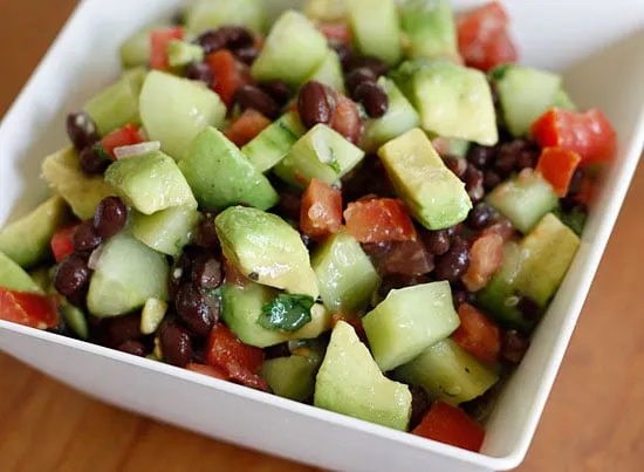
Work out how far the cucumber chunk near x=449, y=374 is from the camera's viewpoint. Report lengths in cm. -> 33.2 cm.
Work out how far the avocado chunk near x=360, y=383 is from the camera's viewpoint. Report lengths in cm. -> 31.6 cm.
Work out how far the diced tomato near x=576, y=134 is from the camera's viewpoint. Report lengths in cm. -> 36.7 cm.
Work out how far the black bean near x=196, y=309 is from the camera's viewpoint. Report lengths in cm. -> 32.5 cm.
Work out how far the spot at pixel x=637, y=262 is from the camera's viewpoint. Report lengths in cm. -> 39.5 cm.
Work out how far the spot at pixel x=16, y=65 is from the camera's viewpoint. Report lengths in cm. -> 44.7 cm.
